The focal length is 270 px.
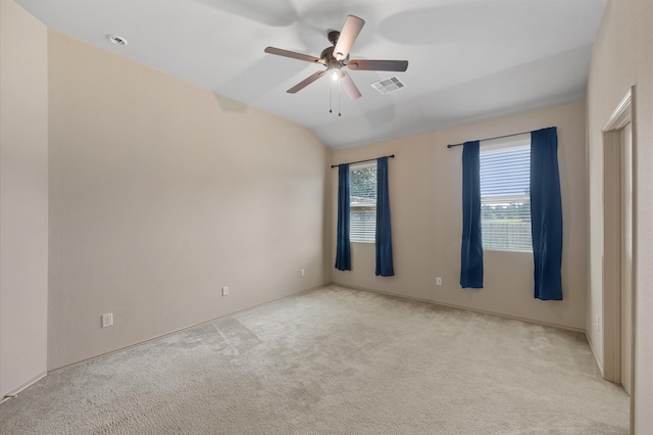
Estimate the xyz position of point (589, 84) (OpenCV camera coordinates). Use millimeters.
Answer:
(2729, -1383, 2783)

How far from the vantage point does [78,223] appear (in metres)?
2.44

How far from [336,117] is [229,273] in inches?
114

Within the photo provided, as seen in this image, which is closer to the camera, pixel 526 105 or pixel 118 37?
pixel 118 37

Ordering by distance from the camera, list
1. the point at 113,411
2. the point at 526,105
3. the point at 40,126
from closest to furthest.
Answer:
the point at 113,411 → the point at 40,126 → the point at 526,105

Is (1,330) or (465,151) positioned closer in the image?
(1,330)

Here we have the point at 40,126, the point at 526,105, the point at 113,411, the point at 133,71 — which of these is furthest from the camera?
the point at 526,105

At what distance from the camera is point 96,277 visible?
2539mm

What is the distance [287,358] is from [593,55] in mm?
4007

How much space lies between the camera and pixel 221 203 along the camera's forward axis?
11.8ft

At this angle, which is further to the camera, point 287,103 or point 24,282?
point 287,103

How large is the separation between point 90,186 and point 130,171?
373 millimetres

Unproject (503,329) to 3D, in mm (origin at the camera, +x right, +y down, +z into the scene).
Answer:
(2069, 1306, 3131)

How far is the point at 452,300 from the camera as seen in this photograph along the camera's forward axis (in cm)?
394

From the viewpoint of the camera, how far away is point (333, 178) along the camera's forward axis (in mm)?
5375

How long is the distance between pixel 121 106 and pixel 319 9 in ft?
7.14

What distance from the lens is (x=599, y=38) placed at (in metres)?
2.24

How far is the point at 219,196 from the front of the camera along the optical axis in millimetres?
3562

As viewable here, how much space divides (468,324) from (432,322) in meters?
0.43

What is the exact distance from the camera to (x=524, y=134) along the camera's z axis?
342 centimetres

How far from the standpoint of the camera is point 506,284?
3.53 meters

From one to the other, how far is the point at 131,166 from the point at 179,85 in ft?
3.73

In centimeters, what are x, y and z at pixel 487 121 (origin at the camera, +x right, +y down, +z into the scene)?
(222, -133, 370)
